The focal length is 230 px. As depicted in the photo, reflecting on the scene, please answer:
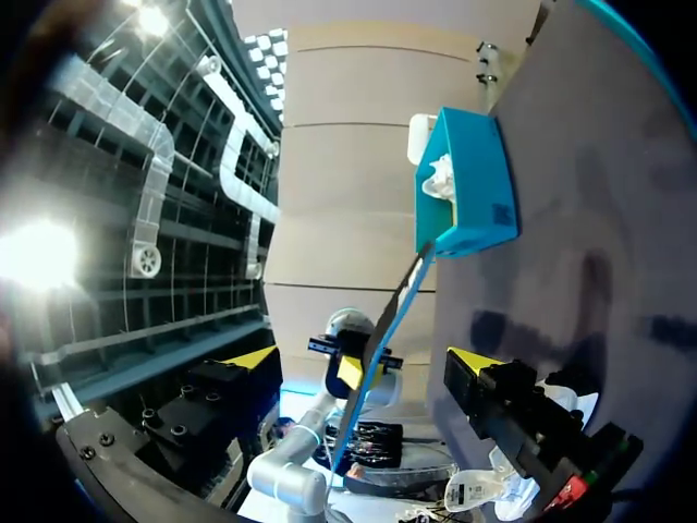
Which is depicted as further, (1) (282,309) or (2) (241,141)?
(2) (241,141)

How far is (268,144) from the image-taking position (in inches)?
203.79

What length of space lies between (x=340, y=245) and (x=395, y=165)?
826mm

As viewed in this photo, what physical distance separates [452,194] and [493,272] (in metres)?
0.256

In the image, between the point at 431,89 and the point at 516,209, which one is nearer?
the point at 516,209

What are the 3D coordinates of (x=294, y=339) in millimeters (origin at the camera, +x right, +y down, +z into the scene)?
(-623, 641, 1927)

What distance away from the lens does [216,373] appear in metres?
0.065

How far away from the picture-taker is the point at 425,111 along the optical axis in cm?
159.5

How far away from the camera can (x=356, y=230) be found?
1844 mm

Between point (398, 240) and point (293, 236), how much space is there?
2.804ft

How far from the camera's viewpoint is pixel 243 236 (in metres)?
5.639

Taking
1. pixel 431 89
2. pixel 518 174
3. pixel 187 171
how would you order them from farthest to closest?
1. pixel 187 171
2. pixel 431 89
3. pixel 518 174

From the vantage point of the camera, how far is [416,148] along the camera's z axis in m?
1.596

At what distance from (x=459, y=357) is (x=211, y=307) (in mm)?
6231

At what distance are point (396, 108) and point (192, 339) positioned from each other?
566.0 centimetres

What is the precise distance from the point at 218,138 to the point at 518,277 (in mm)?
5609

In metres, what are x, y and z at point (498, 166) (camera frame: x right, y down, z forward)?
(0.281, -0.213, 0.387)

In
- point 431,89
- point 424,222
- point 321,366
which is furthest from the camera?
point 321,366

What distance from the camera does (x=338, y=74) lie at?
4.682 ft

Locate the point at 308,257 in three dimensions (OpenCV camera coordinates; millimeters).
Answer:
(-435, -81, 1769)

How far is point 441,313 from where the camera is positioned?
856 millimetres

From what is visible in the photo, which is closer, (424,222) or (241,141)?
(424,222)

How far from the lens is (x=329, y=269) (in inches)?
68.77
